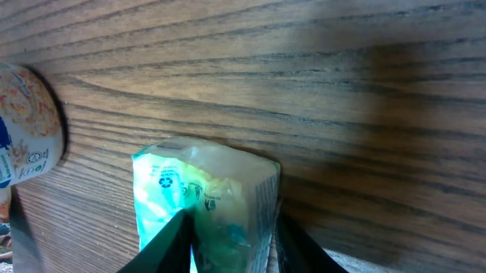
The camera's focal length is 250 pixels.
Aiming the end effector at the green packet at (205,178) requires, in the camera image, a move up.
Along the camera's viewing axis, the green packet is 8 cm out.
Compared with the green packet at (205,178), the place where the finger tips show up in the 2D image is lower.
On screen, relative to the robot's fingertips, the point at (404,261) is lower.
